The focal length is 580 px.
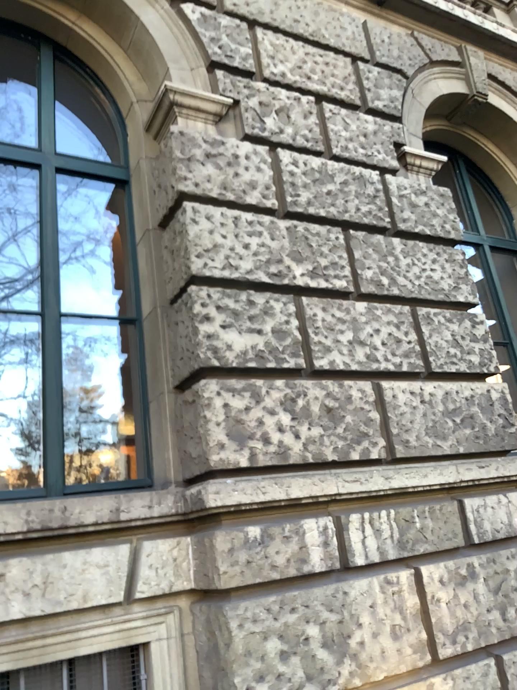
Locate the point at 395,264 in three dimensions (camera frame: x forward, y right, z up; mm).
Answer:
(3770, 905, 480)

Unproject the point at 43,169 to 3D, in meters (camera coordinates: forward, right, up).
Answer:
(3.46, -1.28, 1.01)

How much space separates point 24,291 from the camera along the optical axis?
125 inches

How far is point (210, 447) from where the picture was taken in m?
2.76

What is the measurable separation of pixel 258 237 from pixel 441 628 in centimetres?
230

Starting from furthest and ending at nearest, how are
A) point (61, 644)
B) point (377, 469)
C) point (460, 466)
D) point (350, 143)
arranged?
1. point (350, 143)
2. point (460, 466)
3. point (377, 469)
4. point (61, 644)

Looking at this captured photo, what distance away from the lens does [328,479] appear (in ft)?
9.64

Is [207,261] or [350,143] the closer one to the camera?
[207,261]

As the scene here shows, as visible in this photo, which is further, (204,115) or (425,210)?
(425,210)

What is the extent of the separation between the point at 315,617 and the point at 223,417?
100 cm

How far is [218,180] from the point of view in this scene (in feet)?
10.9

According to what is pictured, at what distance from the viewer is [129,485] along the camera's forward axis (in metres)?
3.04

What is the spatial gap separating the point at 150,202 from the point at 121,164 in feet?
2.54

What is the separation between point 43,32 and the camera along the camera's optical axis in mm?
3715

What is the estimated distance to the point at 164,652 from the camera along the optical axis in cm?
264

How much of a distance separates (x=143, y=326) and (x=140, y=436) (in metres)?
0.63

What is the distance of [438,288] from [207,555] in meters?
2.30

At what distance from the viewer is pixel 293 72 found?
4.00m

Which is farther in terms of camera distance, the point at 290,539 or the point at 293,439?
the point at 293,439

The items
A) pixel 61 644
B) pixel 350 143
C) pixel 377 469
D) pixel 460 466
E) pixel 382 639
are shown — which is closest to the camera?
pixel 61 644

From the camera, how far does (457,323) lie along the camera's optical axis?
383 cm

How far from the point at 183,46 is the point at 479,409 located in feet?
9.70

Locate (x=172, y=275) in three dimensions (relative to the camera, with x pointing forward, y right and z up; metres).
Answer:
(3.04, -0.45, 0.33)
